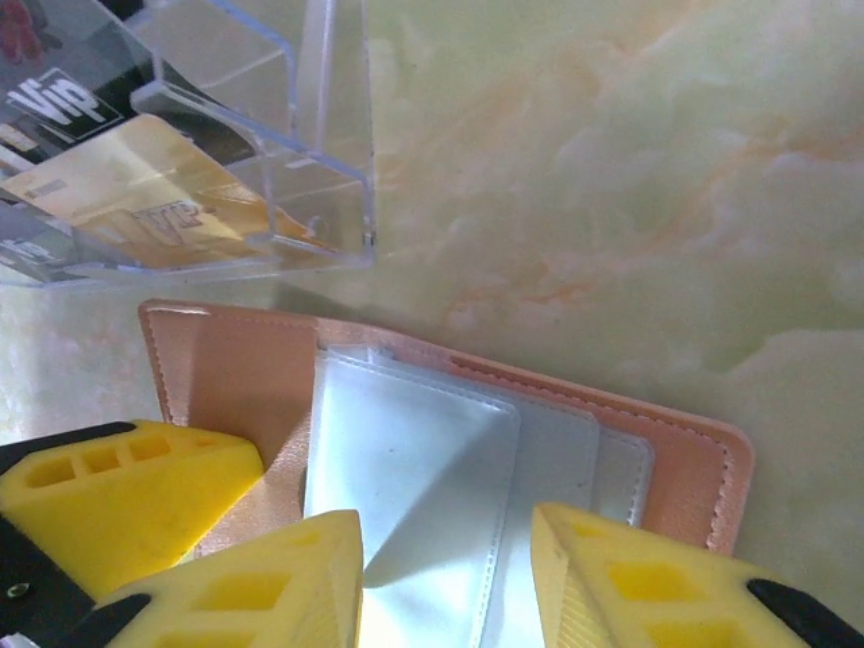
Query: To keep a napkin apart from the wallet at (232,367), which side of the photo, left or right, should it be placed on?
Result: right
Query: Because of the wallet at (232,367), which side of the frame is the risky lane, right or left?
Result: left
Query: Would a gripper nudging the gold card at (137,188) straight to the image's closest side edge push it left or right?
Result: left
